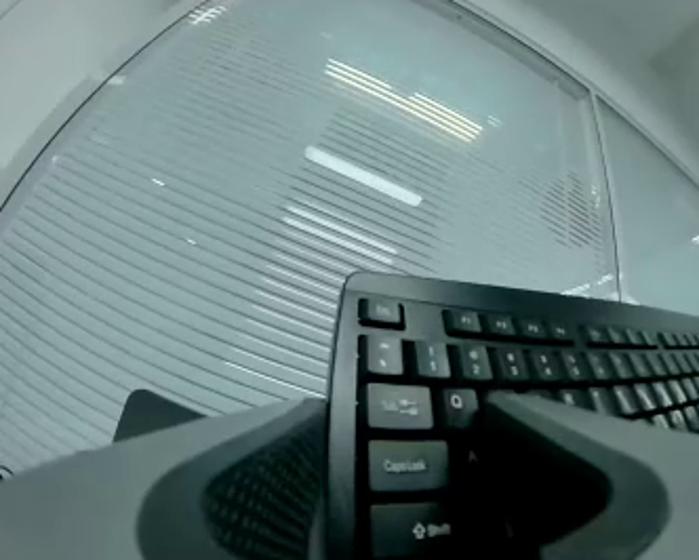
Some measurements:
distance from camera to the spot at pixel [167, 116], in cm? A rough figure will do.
The depth is 50 centimeters.

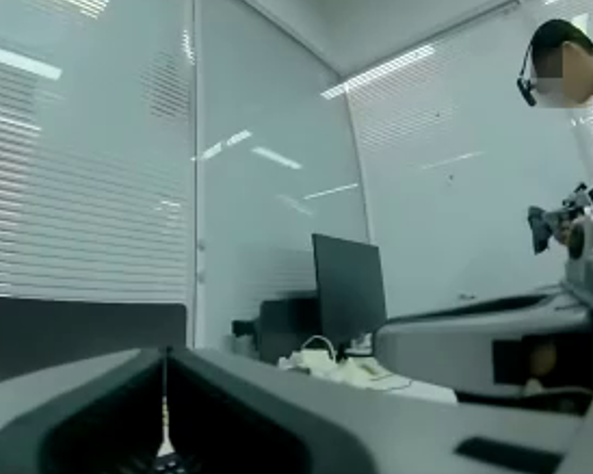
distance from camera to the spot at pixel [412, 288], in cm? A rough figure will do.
The depth is 180 centimeters.

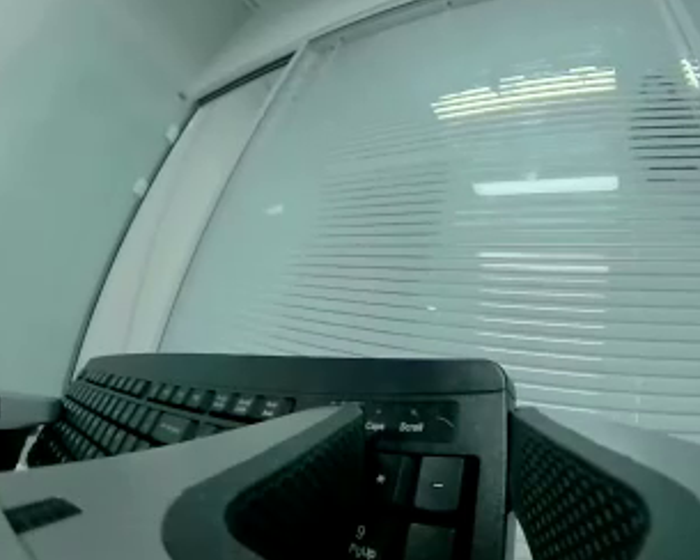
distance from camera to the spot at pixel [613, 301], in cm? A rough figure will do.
The depth is 36 centimeters.

